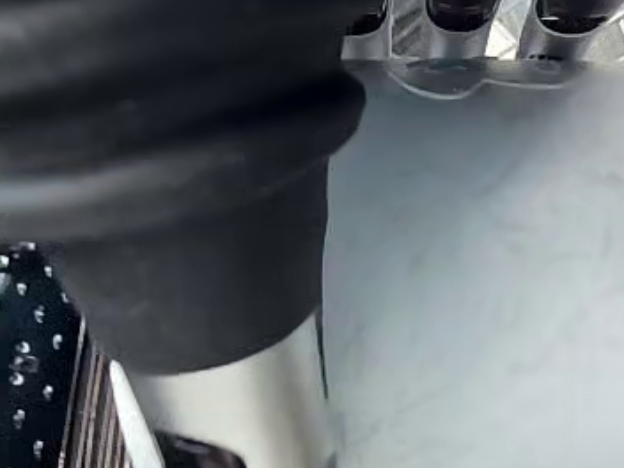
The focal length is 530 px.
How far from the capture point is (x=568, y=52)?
114 millimetres

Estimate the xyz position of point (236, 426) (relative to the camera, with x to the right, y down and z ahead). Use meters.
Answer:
(-0.010, 0.025, 0.070)

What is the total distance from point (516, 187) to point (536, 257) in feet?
0.039

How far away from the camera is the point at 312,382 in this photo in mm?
74

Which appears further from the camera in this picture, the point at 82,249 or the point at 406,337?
the point at 406,337

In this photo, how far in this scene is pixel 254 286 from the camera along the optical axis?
61 mm

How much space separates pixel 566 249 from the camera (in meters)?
0.083

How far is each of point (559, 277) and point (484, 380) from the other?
0.020 metres

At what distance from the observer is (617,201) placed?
85 mm

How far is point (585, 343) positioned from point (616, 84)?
0.159 feet

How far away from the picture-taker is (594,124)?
91mm

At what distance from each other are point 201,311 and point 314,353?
0.065ft

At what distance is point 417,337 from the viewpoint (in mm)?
83

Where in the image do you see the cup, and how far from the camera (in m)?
[616,282], 0.083 m

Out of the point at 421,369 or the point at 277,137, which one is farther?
the point at 421,369

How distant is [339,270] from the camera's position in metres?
0.083

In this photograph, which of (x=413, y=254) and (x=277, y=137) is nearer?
(x=277, y=137)

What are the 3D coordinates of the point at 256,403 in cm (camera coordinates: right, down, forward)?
(-0.7, 2.2, 6.9)
